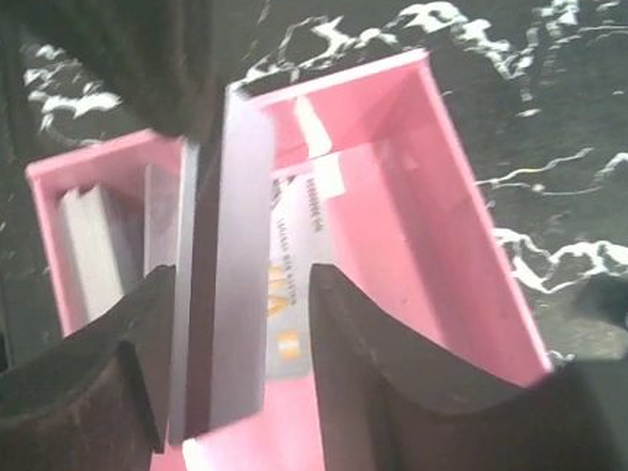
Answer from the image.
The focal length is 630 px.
**Question:** Can you tell me which is farther away, the surface at (448, 25) or the surface at (290, 429)? Reply in plain English.
**Answer:** It would be the surface at (448, 25).

**Question:** Which object lies further away from the lens, the surface at (465, 165) or the surface at (289, 238)? Reply in plain English.
**Answer:** That would be the surface at (289, 238).

**Question:** Estimate how far the surface at (465, 165) lies from the surface at (283, 38) in the physical scene. Reply in plain English.
**Answer:** Looks like 0.132 m.

**Question:** does the surface at (258, 8) sit further than 0.1 m away from the lens
**Answer:** yes

